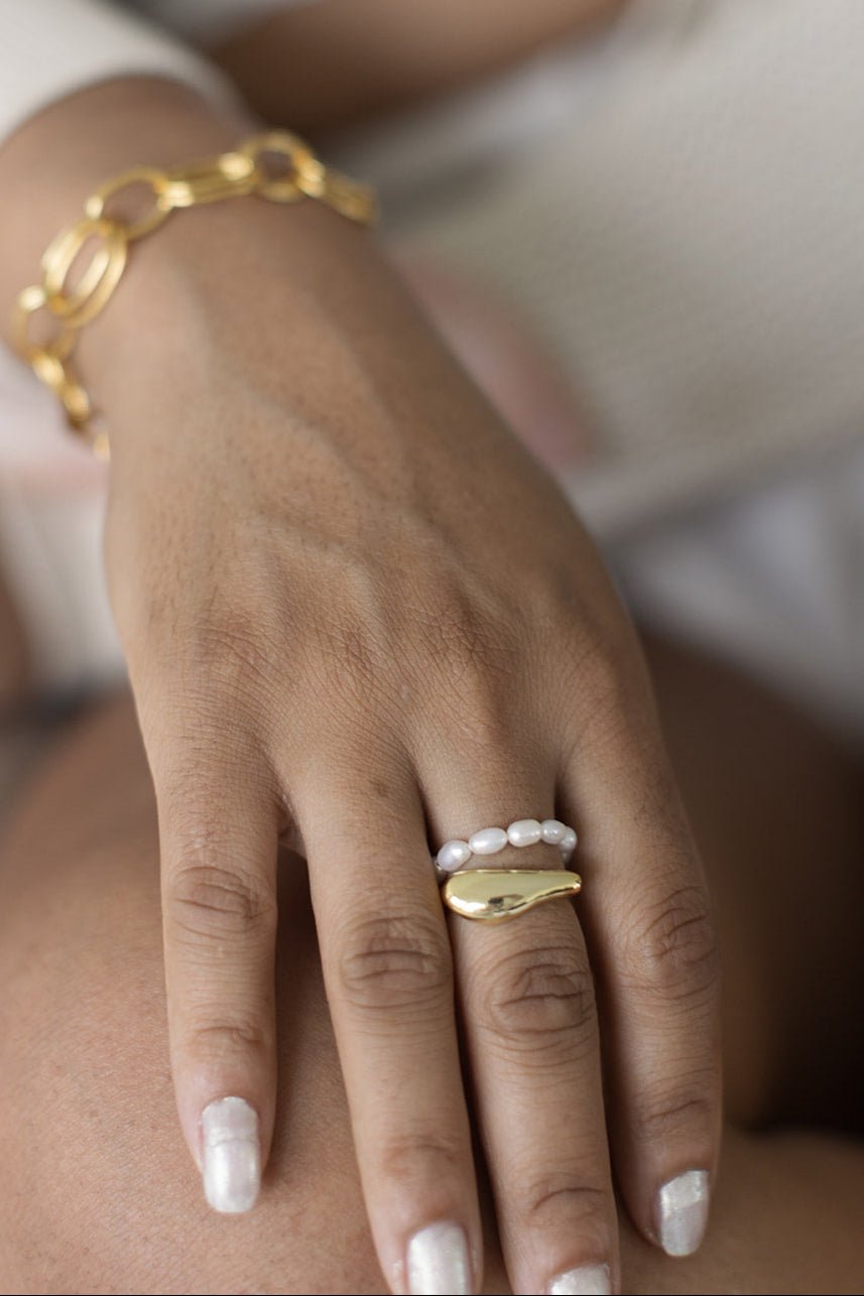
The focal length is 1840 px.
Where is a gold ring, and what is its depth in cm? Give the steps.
Location: (505, 891)
Endpoints: (442, 897), (582, 883)
Span in the image = sqrt((582 - 442)^2 + (897 - 883)^2) = 141 px
Actual span ≈ 1.8 cm
Distance from the camera = focal length * actual span / span in the image = 1840 * 1.8 / 141 = 23.5 cm
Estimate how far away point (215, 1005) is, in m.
0.235
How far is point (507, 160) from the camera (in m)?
0.406
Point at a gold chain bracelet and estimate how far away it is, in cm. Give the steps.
Location: (116, 235)
Endpoints: (14, 347), (302, 141)
Span in the image = sqrt((302 - 14)^2 + (347 - 141)^2) = 354 px
Actual span ≈ 5.9 cm
Distance from the camera = focal length * actual span / span in the image = 1840 * 5.9 / 354 = 30.7 cm
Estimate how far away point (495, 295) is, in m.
0.369
